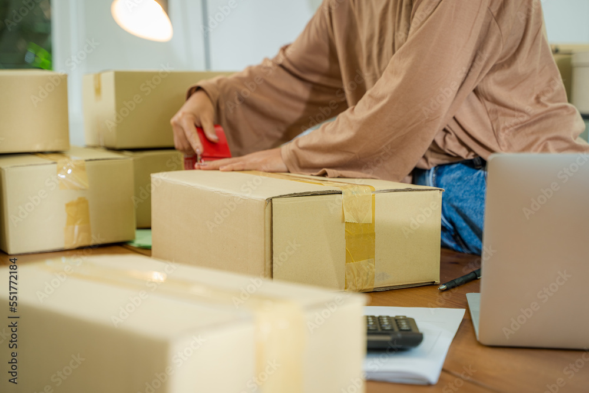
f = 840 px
Measured from the camera, the closer of the calculator at column 391, row 333 and the brown packing tape at column 354, row 227 is the calculator.
The actual length of the cardboard box at column 300, row 227 is close to 371 millimeters.
Checking the white paper sheet at column 420, row 355 against the ballpoint pen at column 460, row 280, the one with less depth is the white paper sheet.
The width across the brown packing tape at column 354, row 227 works out to 42 millimeters.
